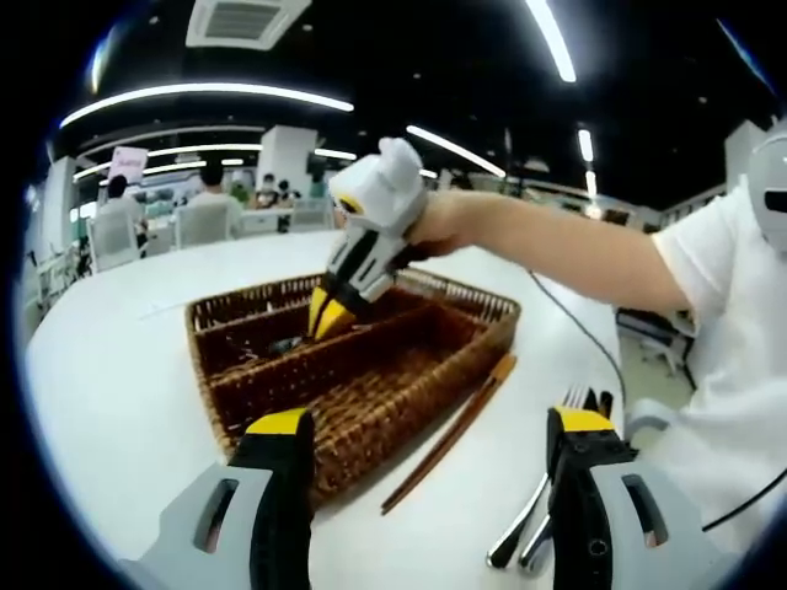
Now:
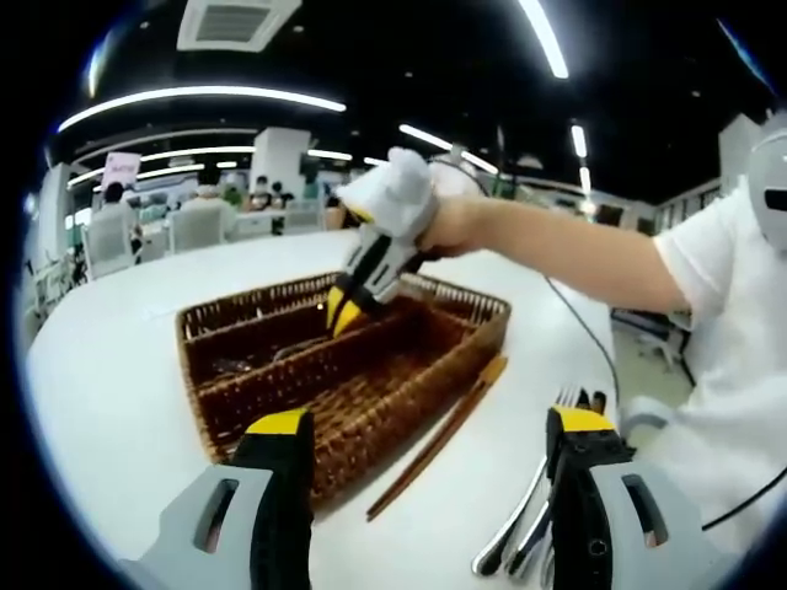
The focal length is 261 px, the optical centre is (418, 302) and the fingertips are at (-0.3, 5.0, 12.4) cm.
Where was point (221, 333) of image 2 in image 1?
[232, 326]
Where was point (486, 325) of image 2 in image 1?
[496, 324]
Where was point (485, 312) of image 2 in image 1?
[495, 312]
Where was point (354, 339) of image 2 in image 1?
[367, 334]
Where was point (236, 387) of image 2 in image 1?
[249, 379]
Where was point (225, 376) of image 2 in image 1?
[237, 368]
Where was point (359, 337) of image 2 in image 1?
[371, 332]
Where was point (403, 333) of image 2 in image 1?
[415, 330]
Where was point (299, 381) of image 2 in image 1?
[313, 375]
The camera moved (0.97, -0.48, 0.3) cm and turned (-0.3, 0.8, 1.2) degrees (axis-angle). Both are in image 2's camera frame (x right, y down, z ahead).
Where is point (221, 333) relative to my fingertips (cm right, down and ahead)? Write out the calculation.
Same point in image 1: (232, 326)
Lens distortion: too large to triangulate
Depth ≈ 19.5 cm
Right of the camera ≈ -18.7 cm
Down from the camera ≈ 2.9 cm
Offset = (right, down, depth) - fingertips = (-18.7, 2.9, 19.5) - (-0.3, 5.0, 12.4) = (-18.4, -2.1, 7.1) cm
Between the fingers? no
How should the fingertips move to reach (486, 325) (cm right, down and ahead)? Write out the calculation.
Same point in image 1: (496, 324)
Lens distortion: small
Corrected for the turn = (496, 324) rotated by (0.3, -0.8, -1.2) degrees = (492, 321)
Parallax in x = 492 - 486 = 6 px, too small to triangulate
Depth ≈ 25.9 cm
Right of the camera ≈ 7.0 cm
Down from the camera ≈ 2.3 cm
Offset = (right, down, depth) - fingertips = (7.0, 2.3, 25.9) - (-0.3, 5.0, 12.4) = (7.3, -2.7, 13.5) cm
Between the fingers? no
